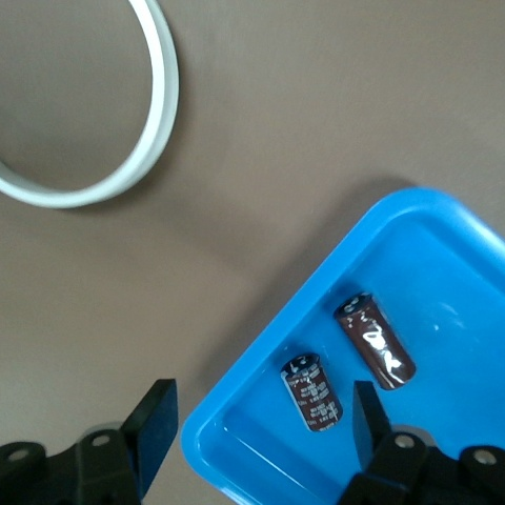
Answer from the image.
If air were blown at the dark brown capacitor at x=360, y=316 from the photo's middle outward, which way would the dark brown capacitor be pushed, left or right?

right

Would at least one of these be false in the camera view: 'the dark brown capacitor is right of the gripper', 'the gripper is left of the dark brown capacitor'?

no

